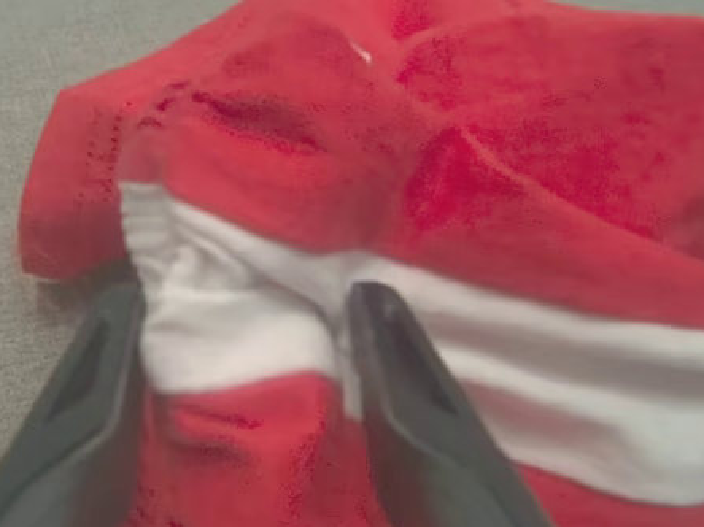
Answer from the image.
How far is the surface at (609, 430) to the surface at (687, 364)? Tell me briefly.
Roughly 0.6 inches.
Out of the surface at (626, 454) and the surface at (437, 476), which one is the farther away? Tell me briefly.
It would be the surface at (626, 454).
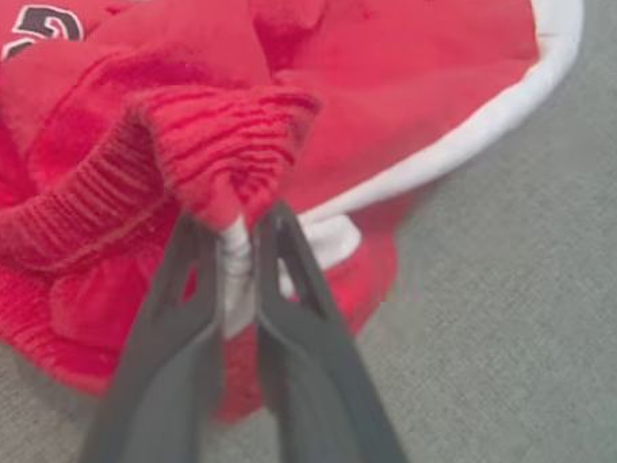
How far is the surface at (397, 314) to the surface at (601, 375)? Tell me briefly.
Roughly 3.2 inches.
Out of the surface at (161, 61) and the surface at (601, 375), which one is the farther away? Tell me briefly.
It would be the surface at (601, 375).
